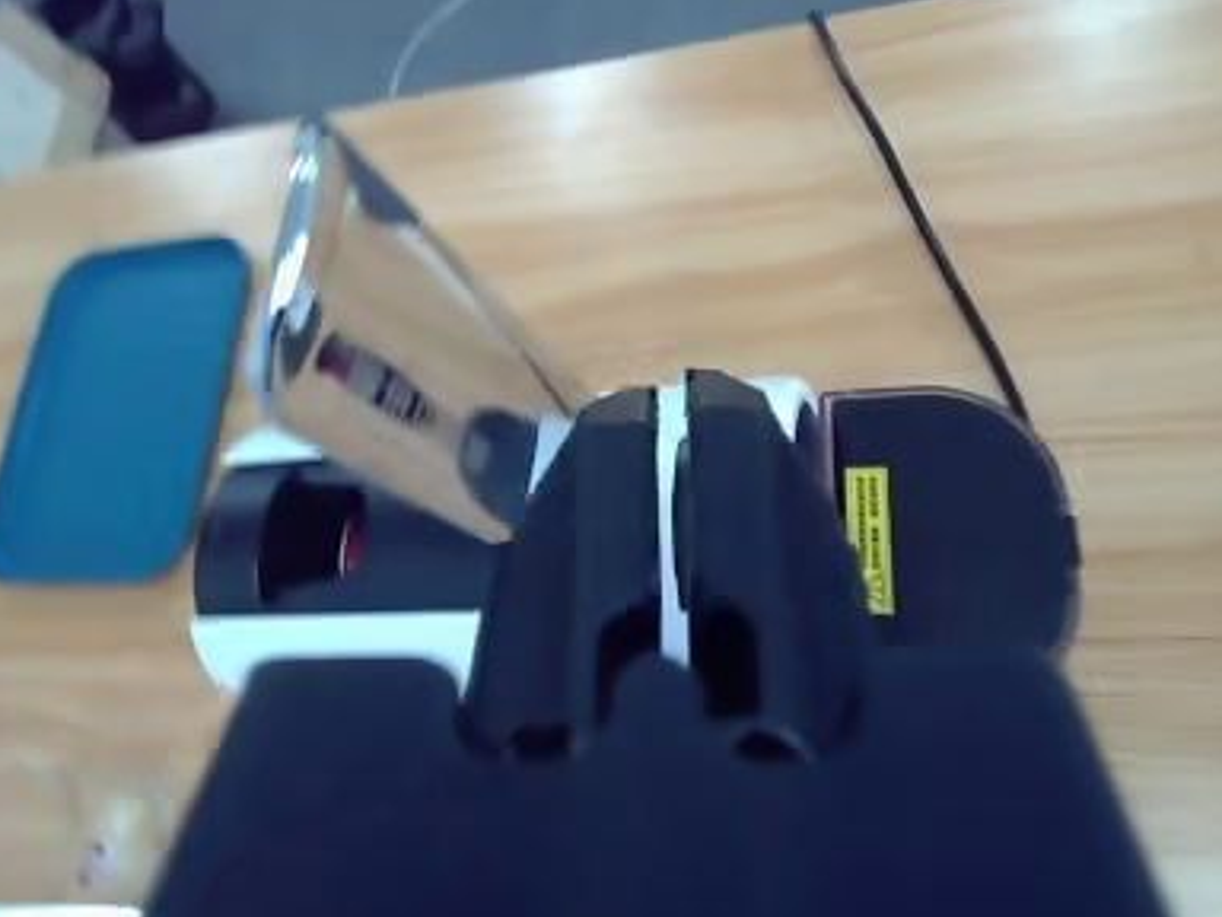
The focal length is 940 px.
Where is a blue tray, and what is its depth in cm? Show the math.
Pixel: (128, 367)
Edge pixels: (71, 581), (167, 244)
Apparent size = √((167 − 71)² + (581 − 244)²) = 350 px
Actual size ≈ 24.0 cm
Depth = focal length × actual size / apparent size = 940 × 24.0 / 350 = 64.5 cm
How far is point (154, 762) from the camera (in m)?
0.531
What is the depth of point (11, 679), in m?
0.583
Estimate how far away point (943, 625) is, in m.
0.271
